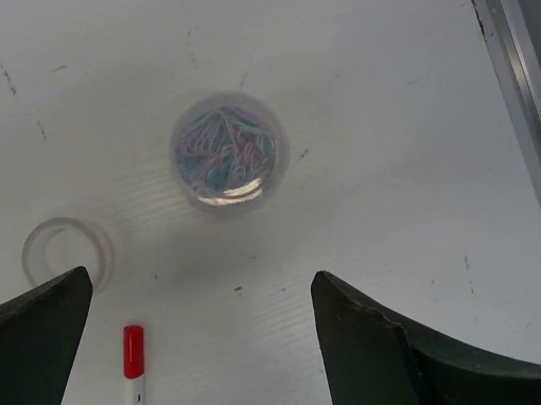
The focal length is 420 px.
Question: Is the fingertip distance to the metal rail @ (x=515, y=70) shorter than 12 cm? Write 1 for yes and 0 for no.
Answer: 0

